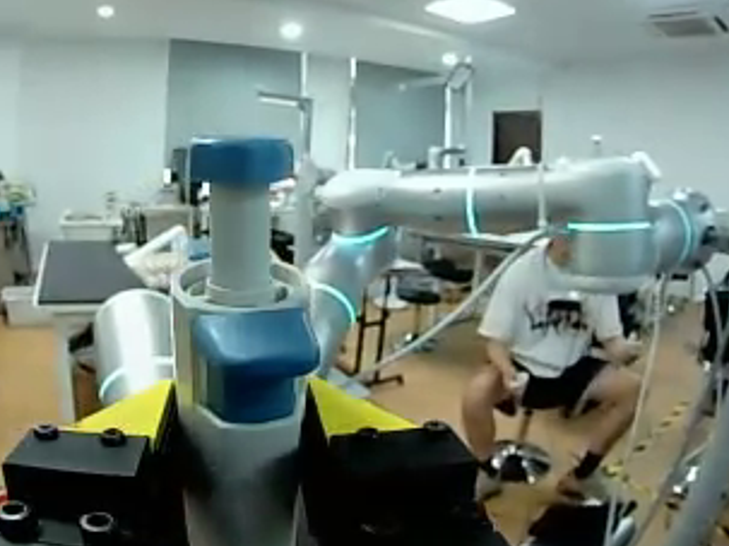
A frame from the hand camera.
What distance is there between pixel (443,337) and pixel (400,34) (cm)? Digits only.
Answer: 301
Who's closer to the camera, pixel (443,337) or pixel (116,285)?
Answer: pixel (116,285)
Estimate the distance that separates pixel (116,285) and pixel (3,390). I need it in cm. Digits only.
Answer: 114
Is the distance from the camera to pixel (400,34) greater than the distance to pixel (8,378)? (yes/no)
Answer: Yes
